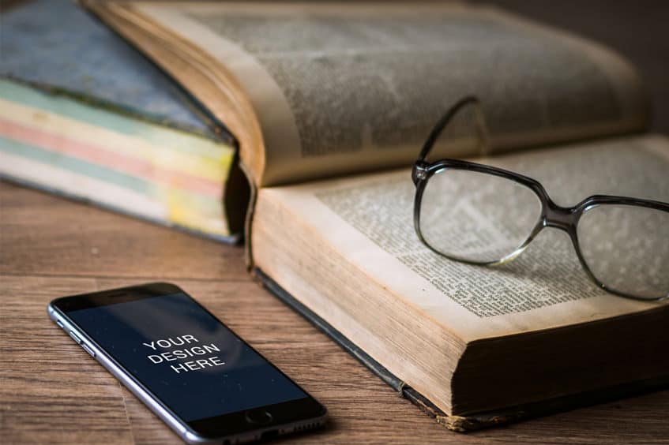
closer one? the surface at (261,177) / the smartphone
The smartphone.
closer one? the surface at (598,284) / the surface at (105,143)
The surface at (598,284).
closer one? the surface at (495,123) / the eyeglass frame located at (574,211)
The eyeglass frame located at (574,211).
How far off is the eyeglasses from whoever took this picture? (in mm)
Approximately 726 mm.
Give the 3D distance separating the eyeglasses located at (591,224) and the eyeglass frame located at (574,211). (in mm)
Approximately 55 mm.
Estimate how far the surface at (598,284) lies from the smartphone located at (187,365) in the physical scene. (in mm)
Approximately 184 mm.
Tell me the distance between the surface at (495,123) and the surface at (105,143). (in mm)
Approximately 207 mm.
